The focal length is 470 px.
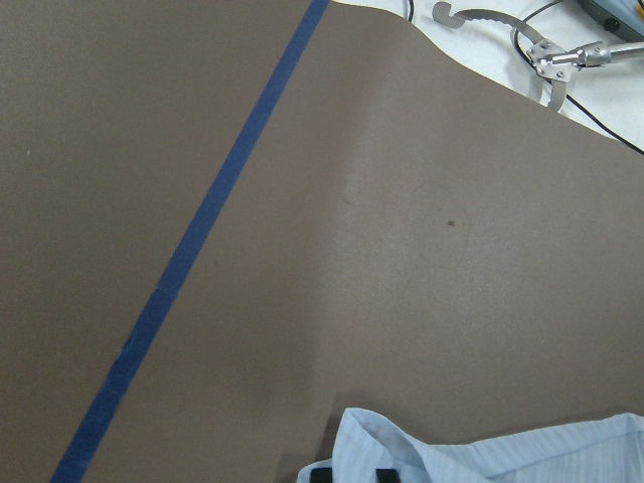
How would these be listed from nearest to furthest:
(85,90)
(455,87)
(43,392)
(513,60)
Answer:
(43,392)
(85,90)
(455,87)
(513,60)

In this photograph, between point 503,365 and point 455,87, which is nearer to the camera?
point 503,365

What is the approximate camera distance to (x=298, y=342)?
8.46 inches

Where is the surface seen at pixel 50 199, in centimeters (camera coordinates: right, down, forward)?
(-12.2, -2.0, 21.0)

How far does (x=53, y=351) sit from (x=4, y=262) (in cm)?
4.4

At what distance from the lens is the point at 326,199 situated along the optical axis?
0.246 metres

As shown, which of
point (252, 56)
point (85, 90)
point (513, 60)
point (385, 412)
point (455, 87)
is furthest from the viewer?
point (513, 60)

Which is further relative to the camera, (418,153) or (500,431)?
(418,153)

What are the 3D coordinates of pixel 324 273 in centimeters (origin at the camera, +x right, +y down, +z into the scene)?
(0.1, 1.4, 23.1)

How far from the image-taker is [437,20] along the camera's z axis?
474 millimetres

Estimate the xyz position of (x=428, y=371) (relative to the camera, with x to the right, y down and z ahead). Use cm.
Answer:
(5.1, 6.1, 22.6)

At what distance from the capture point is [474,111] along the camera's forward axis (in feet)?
0.973

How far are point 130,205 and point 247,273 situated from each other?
0.206ft

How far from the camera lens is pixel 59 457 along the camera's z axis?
0.578 feet

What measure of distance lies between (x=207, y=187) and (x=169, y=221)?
26mm

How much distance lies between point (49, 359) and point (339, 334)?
0.122 m

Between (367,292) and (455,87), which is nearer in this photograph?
(367,292)

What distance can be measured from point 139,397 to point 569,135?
299mm

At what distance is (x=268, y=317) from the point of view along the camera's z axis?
0.707 feet

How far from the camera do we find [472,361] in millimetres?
234

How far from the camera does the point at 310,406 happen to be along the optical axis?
206 mm

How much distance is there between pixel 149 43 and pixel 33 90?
64 mm

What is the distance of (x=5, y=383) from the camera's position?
0.591ft
